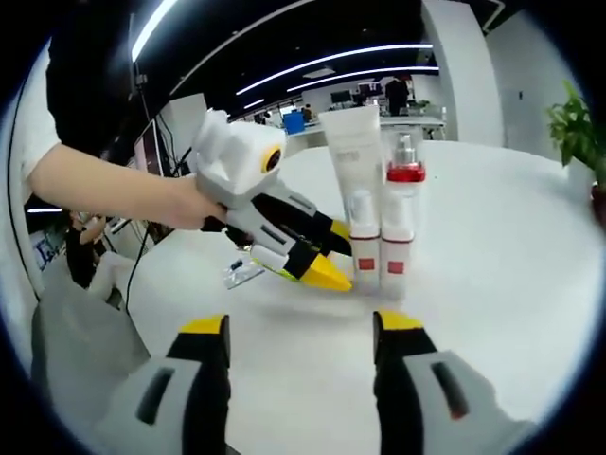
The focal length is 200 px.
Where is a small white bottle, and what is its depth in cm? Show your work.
Position in the image: (365, 229)
Endpoints: (350, 242), (379, 242)
Apparent size = 379 - 350 = 29 px
Real size ≈ 2.5 cm
Depth = focal length · real size / apparent size = 200 · 2.5 / 29 = 17.2 cm
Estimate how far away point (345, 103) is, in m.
4.250
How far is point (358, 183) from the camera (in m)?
0.191
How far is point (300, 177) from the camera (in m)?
0.644
